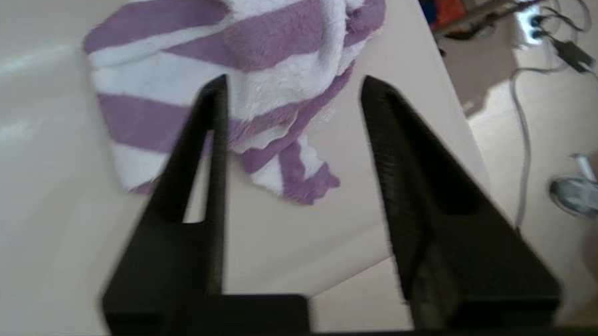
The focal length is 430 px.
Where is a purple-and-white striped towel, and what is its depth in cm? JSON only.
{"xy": [256, 10], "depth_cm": 20.4}
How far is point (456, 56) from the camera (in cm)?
120.5
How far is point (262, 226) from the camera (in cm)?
26.2
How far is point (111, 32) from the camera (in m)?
0.242
